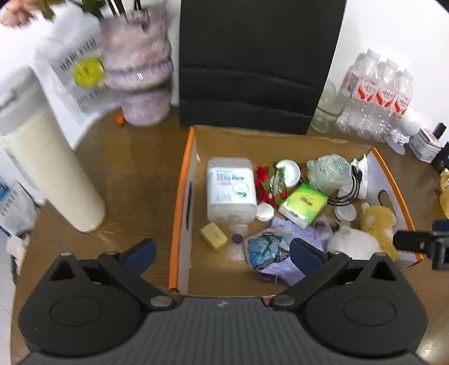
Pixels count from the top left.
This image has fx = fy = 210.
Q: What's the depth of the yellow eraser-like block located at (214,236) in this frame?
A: 26.3 cm
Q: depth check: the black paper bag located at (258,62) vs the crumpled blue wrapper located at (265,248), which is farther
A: the black paper bag
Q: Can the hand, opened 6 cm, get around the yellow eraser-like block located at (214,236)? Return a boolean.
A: true
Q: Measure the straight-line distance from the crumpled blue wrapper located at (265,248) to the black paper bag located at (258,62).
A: 28.4 cm
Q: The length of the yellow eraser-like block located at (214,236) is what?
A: 3.6 cm
